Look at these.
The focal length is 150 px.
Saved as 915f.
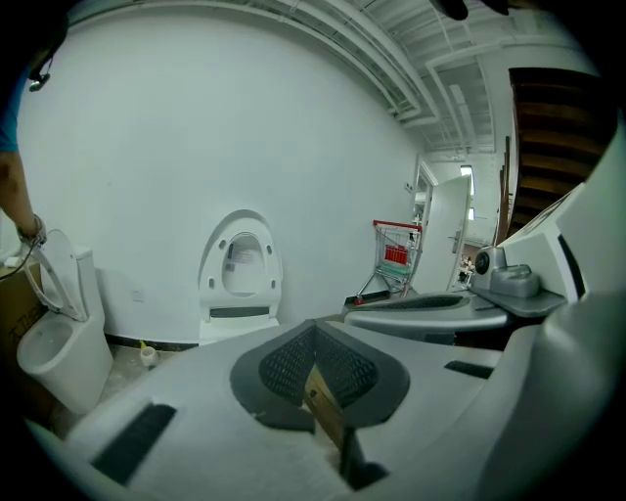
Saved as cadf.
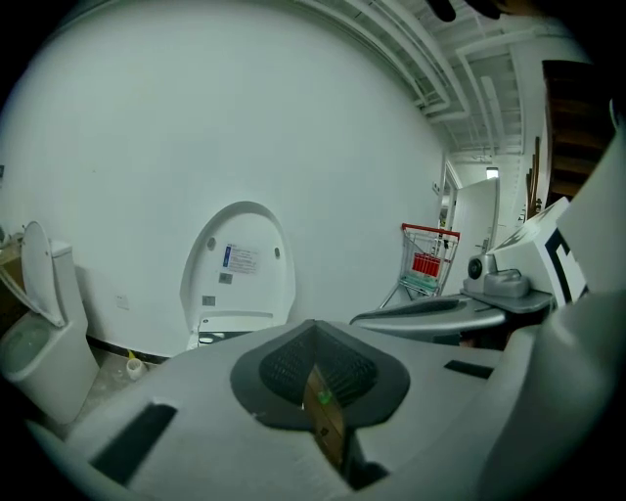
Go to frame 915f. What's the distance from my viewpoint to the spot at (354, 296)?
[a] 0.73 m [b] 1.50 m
[b] 1.50 m
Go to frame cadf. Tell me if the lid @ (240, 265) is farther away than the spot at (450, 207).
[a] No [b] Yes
[a] No
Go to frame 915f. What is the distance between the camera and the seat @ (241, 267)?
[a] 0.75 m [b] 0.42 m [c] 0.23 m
[a] 0.75 m
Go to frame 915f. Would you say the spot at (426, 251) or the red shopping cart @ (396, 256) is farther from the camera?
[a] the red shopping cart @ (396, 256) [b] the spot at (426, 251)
[b] the spot at (426, 251)
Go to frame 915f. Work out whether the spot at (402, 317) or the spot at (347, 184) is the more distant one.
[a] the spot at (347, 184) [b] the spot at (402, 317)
[a] the spot at (347, 184)
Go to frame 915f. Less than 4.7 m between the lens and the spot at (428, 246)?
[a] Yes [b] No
[a] Yes
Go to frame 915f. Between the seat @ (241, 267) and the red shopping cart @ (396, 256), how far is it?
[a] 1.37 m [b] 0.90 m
[a] 1.37 m
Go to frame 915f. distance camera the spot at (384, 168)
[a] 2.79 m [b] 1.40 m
[b] 1.40 m
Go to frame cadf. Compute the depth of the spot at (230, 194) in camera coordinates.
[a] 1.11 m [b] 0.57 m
[b] 0.57 m
